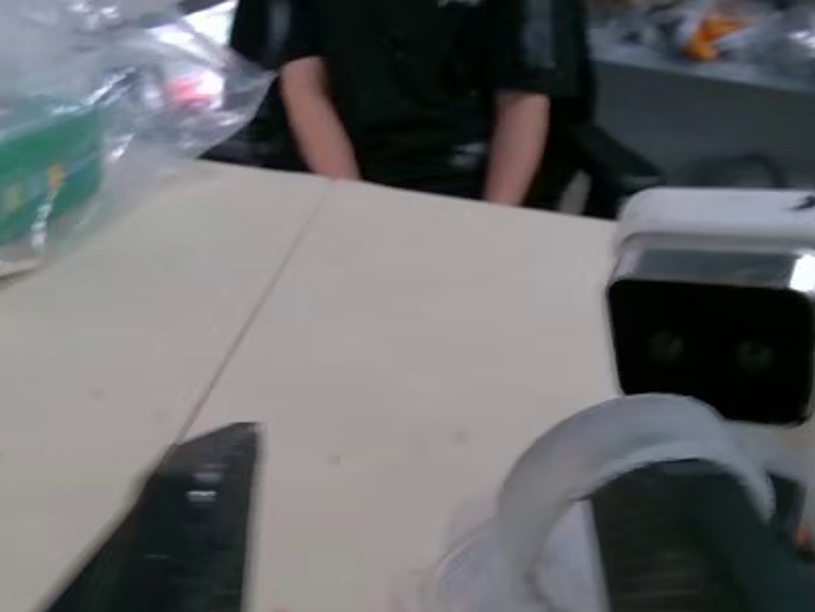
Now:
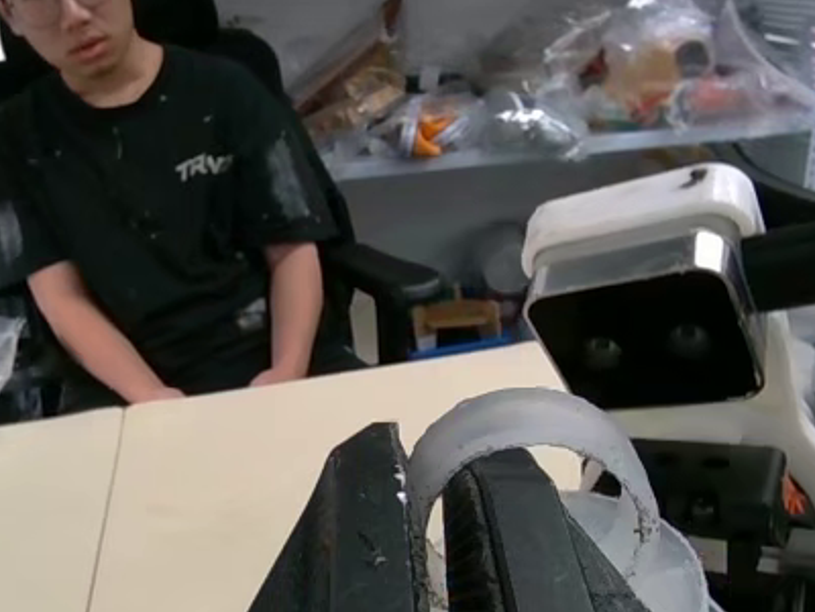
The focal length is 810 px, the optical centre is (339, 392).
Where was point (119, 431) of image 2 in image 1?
[322, 194]
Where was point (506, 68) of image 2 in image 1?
out of view
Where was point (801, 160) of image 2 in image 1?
out of view
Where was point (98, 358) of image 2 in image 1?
[320, 153]
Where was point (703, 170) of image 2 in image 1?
moved
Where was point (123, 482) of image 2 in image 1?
[312, 232]
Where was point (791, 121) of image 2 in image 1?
out of view
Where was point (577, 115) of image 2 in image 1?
out of view
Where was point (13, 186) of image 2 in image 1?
out of view
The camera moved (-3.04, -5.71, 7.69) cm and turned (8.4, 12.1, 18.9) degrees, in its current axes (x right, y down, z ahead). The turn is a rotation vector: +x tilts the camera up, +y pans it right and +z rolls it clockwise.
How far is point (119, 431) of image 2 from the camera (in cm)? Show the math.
Same point in image 1: (322, 194)
Lens distortion: small
With the camera's turn undone = (322, 194) rotated by (-8.4, -12.1, -18.9) degrees = (107, 355)
Disparity in y = 355 - 431 = -76 px
Pixels from centre = 355 - 392 = -37 px
Depth = (focal length * move down - pixels from centre * move ahead) / disparity = (810 * (-5.71) - (-37) * 7.69) / (-76) = (-4625.1 - (-284.53)) / (-76) = -4340.57 / (-76) = 57.1 cm
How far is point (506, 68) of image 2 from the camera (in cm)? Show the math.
Same point in image 1: out of view, so can't triangulate
Depth by eye: about 149.5 cm
